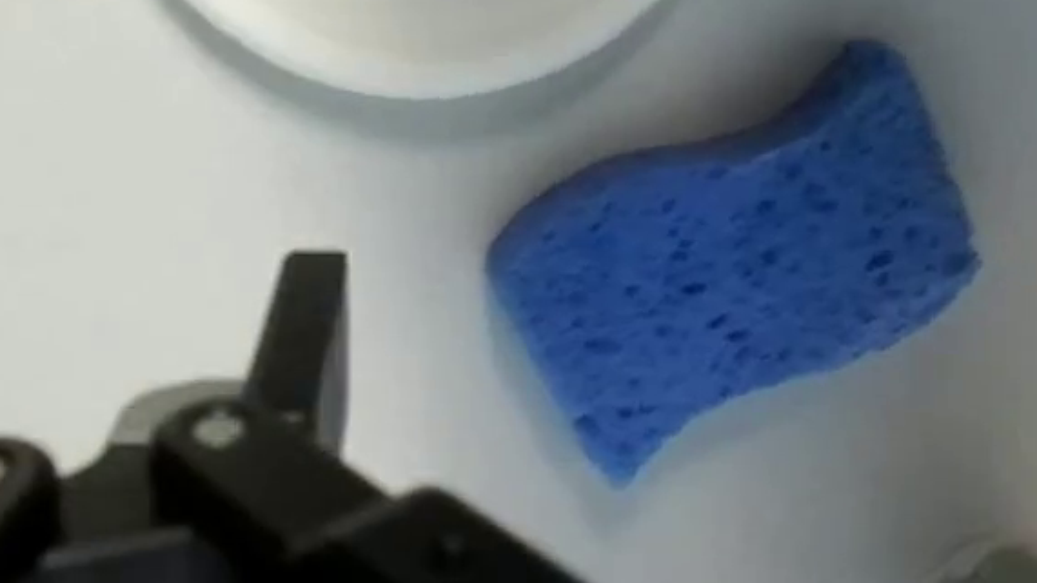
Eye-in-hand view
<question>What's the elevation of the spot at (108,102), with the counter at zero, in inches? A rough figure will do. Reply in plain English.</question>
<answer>It's 0 inches up.</answer>
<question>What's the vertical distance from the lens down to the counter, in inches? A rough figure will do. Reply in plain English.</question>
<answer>It's 12 inches up.</answer>
